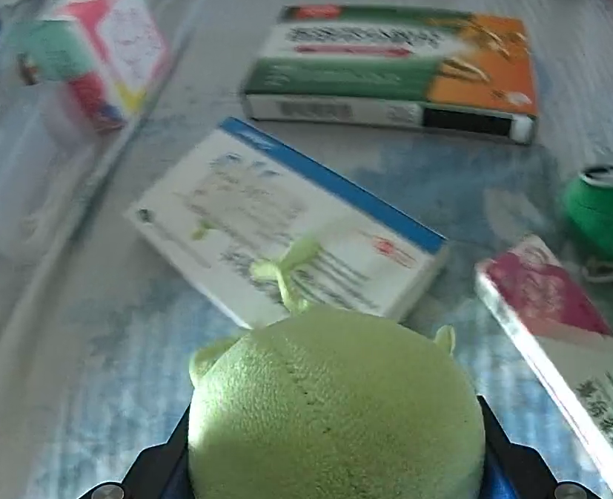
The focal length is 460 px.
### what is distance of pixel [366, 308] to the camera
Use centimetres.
Maybe 15.2 cm.

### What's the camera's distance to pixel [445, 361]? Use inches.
Approximately 3.7 in.

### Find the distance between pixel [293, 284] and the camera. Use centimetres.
It's roughly 16.1 cm from the lens.

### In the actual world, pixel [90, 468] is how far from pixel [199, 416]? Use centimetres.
~10.7 cm

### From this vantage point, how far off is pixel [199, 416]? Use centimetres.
Looks like 9.0 cm.

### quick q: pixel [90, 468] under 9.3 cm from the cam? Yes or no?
no

